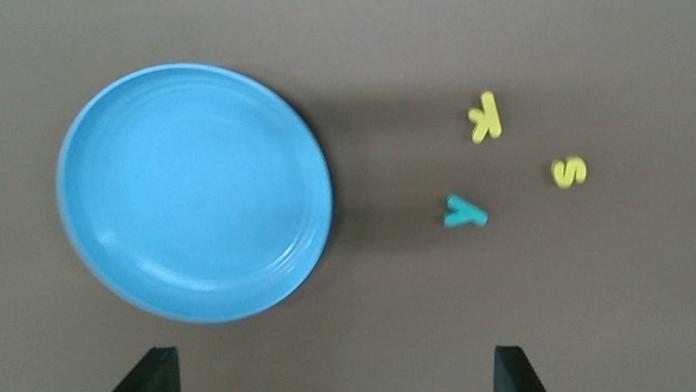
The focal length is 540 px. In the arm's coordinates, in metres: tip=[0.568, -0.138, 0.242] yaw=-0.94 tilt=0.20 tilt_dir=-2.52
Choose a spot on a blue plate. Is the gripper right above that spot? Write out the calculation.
Blue plate: at (196, 192)
Where the gripper would land: (358, 144)
Offset right in the picture ~ -0.124 m
Offset up in the picture ~ -0.032 m
Picture right, in the arm's axes = (cos(yaw), sin(yaw)) = (cos(-0.94), sin(-0.94)) = (0.590, -0.808)
Picture up, in the arm's axes = (-sin(yaw), cos(yaw)) = (0.808, 0.590)
Move = offset right * picture right + offset up * picture up = -0.124 * (0.590, -0.808) + (-0.032) * (0.808, 0.590) = (-0.099, 0.081) m
Target = tip + move = (0.568, -0.138) + (-0.099, 0.081) = (0.469, -0.057) m
Length of the move = sqrt((-0.099)**2 + 0.081**2) = 0.128 m
Lined up (within 0.02 m)? 0.128 >= 0.02, so no
